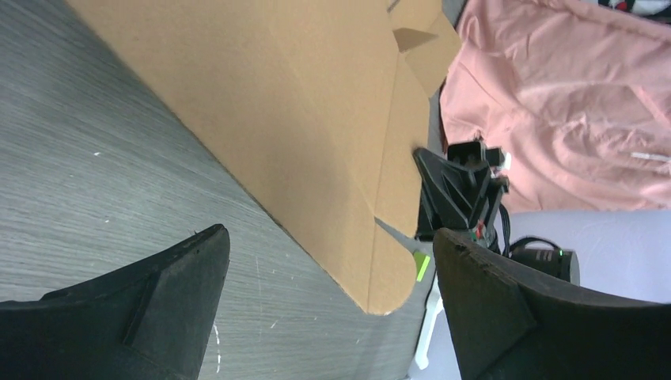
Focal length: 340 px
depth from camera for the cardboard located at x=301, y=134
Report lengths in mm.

159 millimeters

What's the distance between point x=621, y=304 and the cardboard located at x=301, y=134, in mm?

128 millimeters

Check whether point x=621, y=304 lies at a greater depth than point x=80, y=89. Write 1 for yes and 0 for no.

0

